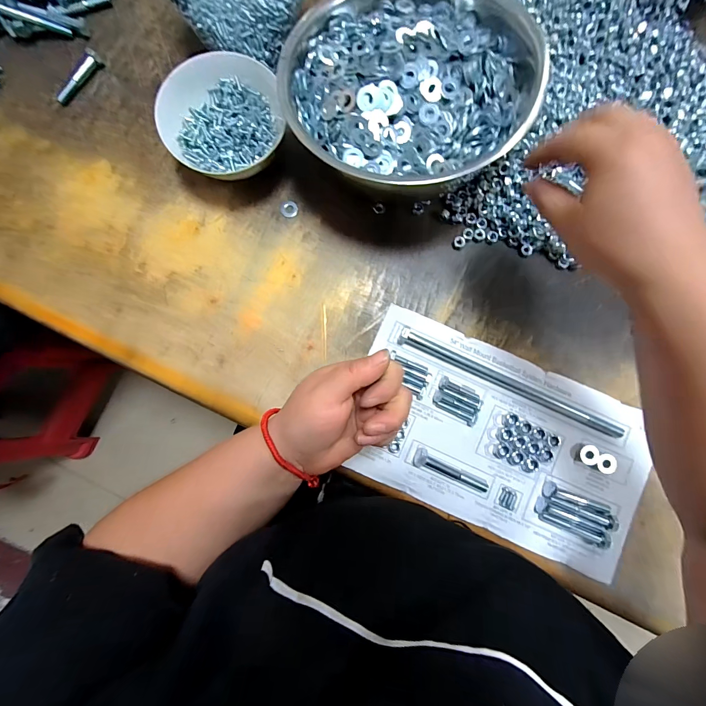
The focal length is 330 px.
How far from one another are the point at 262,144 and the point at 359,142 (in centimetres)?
12.4

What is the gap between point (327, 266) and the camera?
388 mm

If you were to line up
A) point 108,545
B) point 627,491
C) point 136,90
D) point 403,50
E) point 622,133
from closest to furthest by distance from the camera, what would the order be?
1. point 622,133
2. point 108,545
3. point 403,50
4. point 627,491
5. point 136,90

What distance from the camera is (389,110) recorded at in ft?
1.06

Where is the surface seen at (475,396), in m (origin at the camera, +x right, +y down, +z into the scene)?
(0.134, 0.048, 0.366)

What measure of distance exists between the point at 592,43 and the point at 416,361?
17.38 inches

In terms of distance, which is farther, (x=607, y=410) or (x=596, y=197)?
(x=607, y=410)

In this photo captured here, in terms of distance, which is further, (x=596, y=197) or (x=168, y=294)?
(x=168, y=294)

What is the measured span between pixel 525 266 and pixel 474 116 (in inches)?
6.53

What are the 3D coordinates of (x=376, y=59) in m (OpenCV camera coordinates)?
(0.023, -0.283, 0.323)

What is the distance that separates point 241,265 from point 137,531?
0.28 meters

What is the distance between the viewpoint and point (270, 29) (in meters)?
0.36

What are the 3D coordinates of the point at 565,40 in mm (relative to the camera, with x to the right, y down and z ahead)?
(255, -375, 401)

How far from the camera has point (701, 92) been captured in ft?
1.29

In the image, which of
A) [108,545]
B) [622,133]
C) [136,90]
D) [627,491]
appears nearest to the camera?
[622,133]

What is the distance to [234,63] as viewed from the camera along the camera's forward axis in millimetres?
359

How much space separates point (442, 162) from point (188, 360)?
33.2 centimetres

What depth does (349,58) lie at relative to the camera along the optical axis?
33.1 centimetres

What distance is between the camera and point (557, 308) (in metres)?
0.38

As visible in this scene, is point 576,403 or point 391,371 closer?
point 391,371

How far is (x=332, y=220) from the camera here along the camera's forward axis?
393 millimetres

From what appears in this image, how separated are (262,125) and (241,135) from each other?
0.087 ft

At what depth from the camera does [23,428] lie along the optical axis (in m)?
1.10
